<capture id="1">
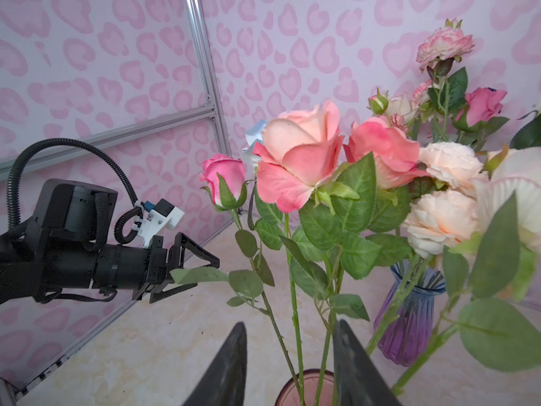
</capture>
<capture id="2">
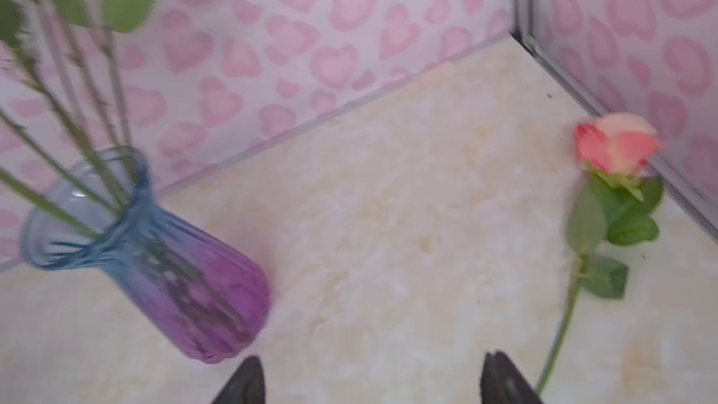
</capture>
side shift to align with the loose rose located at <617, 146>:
right by 247 mm
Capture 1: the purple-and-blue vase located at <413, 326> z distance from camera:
403 mm
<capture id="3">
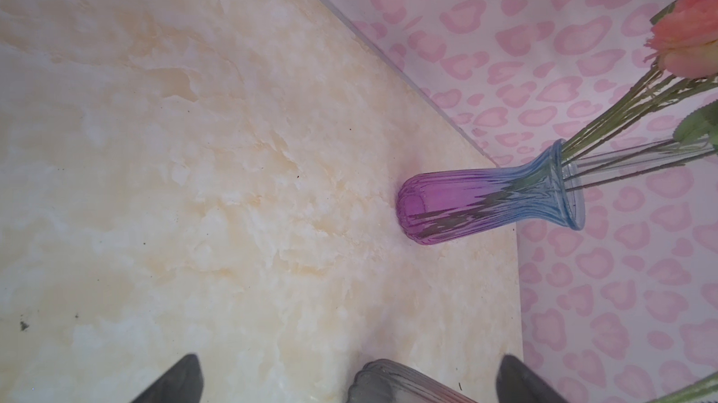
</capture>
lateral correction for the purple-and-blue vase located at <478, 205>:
right
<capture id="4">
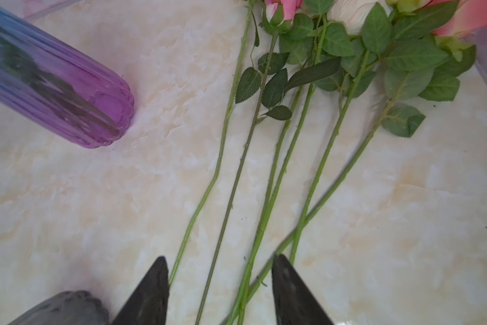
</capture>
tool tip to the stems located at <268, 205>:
173 mm
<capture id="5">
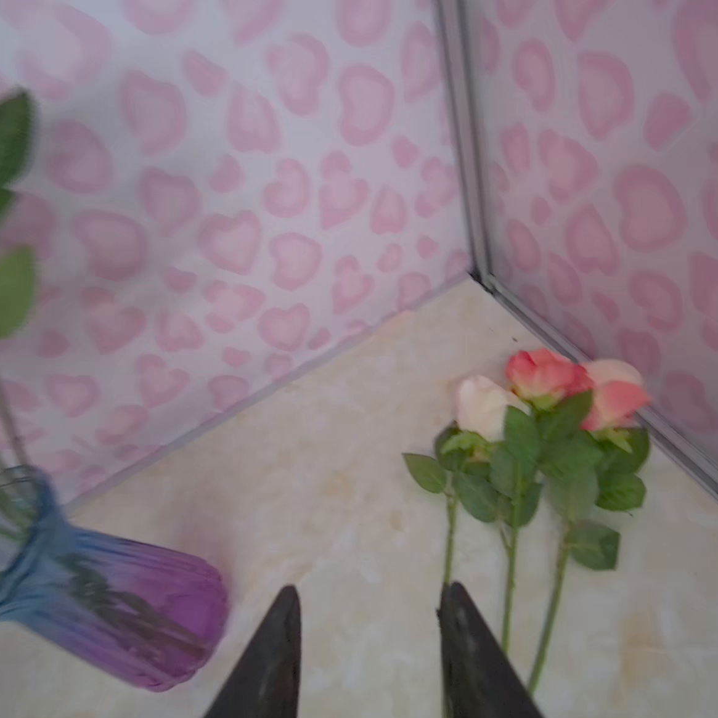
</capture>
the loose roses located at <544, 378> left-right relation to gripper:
right
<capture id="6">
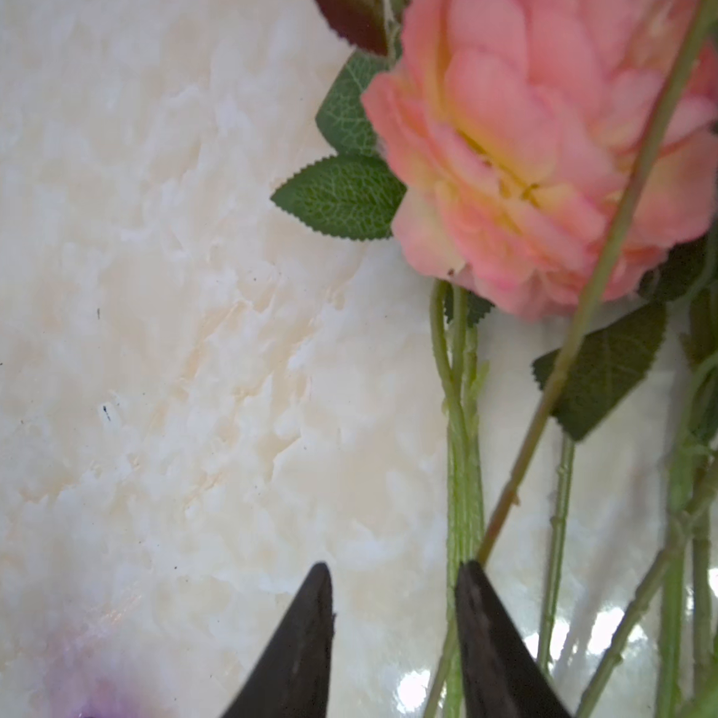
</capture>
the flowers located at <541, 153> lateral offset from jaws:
right by 27 mm
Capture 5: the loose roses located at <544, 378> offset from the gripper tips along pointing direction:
285 mm
